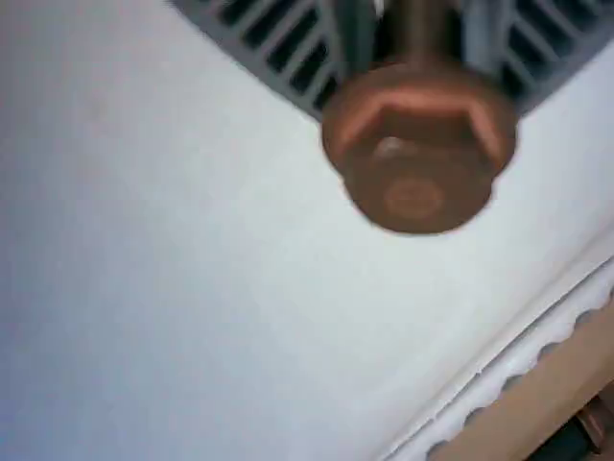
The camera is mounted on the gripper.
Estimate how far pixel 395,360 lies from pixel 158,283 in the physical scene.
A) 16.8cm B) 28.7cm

A

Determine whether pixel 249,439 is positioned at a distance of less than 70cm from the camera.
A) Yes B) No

A

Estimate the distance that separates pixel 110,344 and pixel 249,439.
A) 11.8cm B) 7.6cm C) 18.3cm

A

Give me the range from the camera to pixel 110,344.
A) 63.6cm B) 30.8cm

B

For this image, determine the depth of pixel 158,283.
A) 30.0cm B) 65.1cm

A

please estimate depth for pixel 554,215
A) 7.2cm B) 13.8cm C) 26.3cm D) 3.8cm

C

